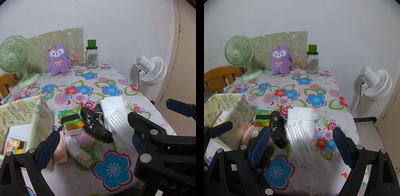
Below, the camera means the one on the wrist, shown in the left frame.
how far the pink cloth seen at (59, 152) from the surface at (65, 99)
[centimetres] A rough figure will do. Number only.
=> 20
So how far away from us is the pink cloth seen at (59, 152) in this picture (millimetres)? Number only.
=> 157
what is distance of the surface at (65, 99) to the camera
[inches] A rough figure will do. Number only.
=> 13
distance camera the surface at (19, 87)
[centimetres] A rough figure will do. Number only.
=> 42
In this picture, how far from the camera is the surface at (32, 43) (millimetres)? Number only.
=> 430
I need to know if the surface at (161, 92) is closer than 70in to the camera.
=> Yes
